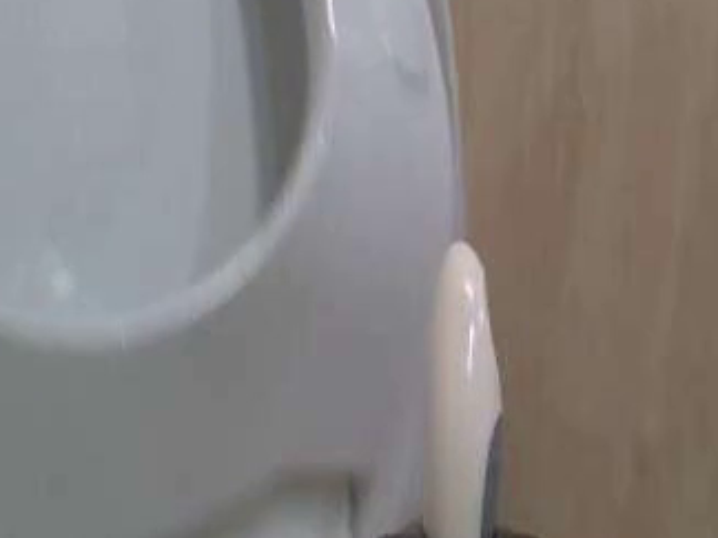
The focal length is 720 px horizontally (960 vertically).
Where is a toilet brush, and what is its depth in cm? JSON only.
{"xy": [462, 432], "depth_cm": 19.2}
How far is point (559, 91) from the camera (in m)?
0.698
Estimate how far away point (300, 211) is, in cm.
28.8
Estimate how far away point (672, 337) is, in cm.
60.2
